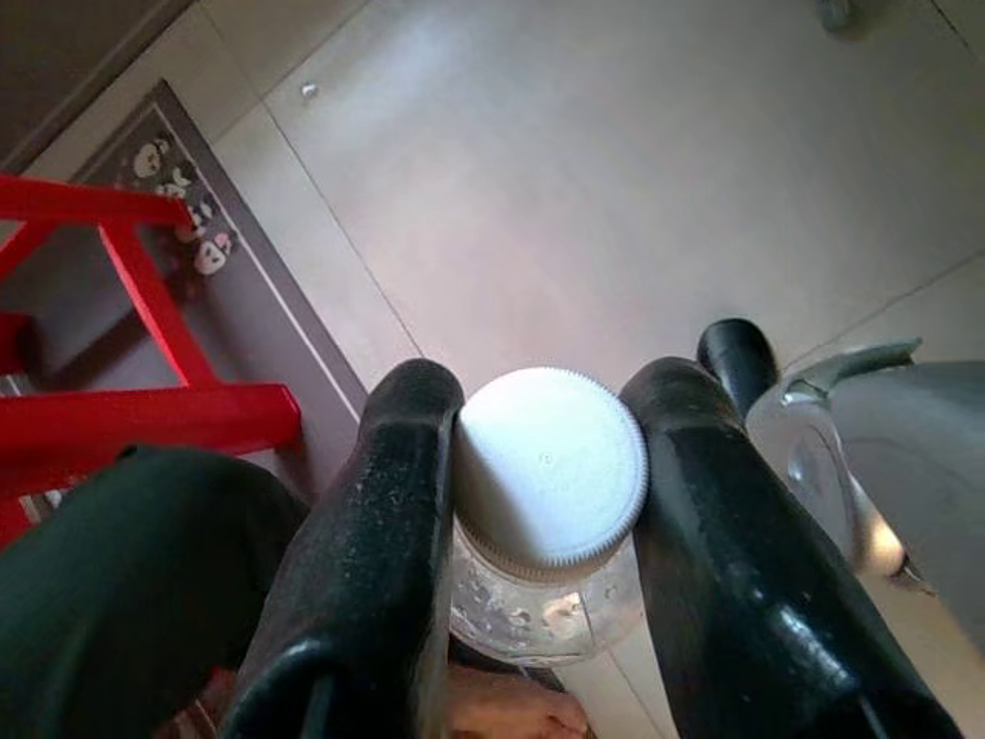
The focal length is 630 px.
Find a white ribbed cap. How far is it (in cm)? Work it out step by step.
Position in the image: (548, 458)
Edges: (549, 368), (549, 581)
Size in pixels = 581 - 368 = 213 px
Physical size ≈ 2.9 cm
Depth = focal length × physical size / size in pixels = 630 × 2.9 / 213 = 8.6 cm
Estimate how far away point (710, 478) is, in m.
0.070
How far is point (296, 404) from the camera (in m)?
0.766
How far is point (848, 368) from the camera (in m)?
0.306
